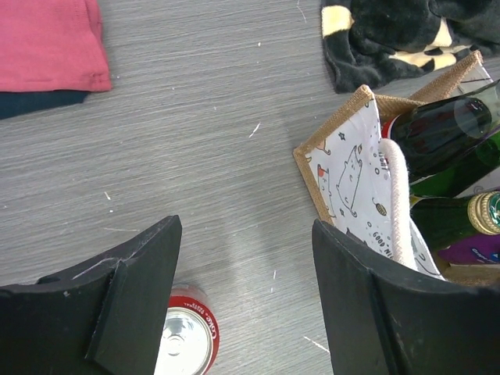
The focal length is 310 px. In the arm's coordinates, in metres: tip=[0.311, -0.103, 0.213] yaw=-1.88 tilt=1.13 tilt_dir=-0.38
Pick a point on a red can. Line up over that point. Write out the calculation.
Red can: at (186, 340)
Going straight down, the gripper lands at: (219, 247)
Gap right in the picture ~ -0.029 m
Gap up in the picture ~ -0.071 m
Picture right, in the arm's axes = (cos(yaw), sin(yaw)) = (cos(-1.88), sin(-1.88)) = (-0.304, -0.953)
Picture up, in the arm's axes = (-sin(yaw), cos(yaw)) = (0.953, -0.304)
Move = gap right * picture right + gap up * picture up = -0.029 * (-0.304, -0.953) + (-0.071) * (0.953, -0.304) = (-0.059, 0.049) m
New position = tip + move = (0.311, -0.103) + (-0.059, 0.049) = (0.252, -0.054) m
Length of the move = sqrt((-0.059)**2 + 0.049**2) = 0.077 m
Lined up to begin with (within 0.02 m)? 0.077 >= 0.02, so no
